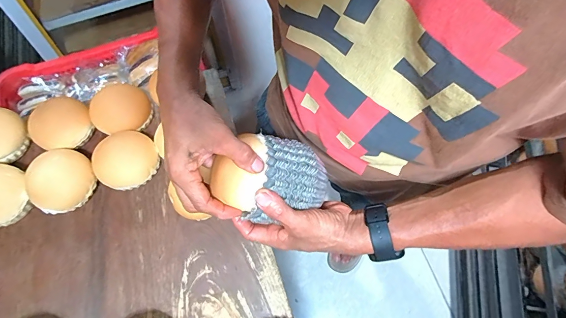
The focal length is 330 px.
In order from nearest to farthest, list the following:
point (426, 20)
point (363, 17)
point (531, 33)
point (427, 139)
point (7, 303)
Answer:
point (531, 33)
point (426, 20)
point (363, 17)
point (427, 139)
point (7, 303)

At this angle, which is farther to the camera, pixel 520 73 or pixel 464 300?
pixel 464 300

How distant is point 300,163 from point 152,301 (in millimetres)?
298

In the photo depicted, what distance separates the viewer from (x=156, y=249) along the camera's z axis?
491 mm

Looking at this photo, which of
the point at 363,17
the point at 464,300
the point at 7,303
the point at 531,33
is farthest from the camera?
the point at 464,300

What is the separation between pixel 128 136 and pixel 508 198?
50.2 cm

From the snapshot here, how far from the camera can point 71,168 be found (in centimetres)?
47.6

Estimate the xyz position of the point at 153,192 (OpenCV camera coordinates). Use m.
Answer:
(-0.207, 0.053, 0.522)

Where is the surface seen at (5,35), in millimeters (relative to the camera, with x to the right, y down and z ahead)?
(-1013, -453, 1161)

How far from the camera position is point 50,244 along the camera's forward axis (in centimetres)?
48.8

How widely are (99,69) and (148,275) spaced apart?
597mm

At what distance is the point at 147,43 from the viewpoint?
0.839 m

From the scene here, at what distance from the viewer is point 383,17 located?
23.0 cm

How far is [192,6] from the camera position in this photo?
335 millimetres

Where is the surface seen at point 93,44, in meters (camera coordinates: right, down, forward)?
(-0.632, -0.382, 1.063)

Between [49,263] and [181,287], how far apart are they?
199 mm

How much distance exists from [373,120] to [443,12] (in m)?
0.129

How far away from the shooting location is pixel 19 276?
472 millimetres

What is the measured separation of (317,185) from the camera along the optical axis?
37.2 cm

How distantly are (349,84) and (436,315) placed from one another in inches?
42.83

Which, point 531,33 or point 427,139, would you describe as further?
point 427,139

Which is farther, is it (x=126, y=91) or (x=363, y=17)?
(x=126, y=91)

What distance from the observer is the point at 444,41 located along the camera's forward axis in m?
0.203
